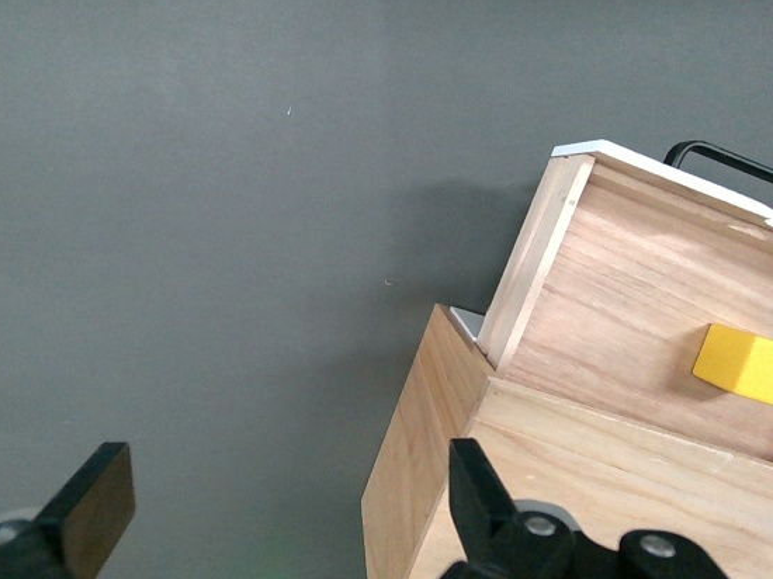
how far do the fingers have to go forward to get to the yellow block
[mm] Digits only.
Answer: 272
Can you see if the yellow block is left of the fingertips?
Answer: no
